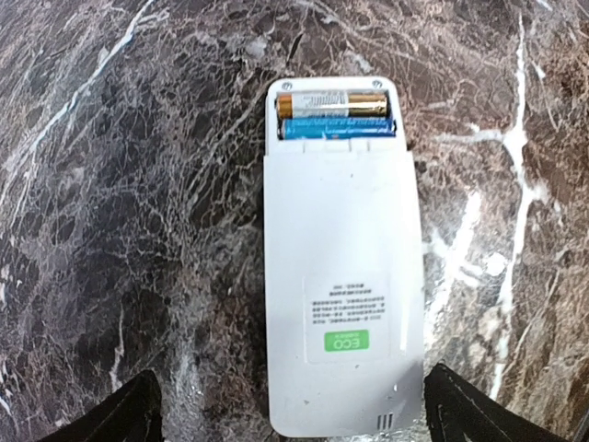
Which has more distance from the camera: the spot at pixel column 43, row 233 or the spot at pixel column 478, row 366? the spot at pixel column 43, row 233
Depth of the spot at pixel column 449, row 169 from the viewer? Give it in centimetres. 12.1 cm
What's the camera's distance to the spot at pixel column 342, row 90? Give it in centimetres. 11.5 cm
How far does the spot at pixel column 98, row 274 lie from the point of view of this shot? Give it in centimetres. 12.7 cm
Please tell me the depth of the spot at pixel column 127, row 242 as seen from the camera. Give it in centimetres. 12.8 cm
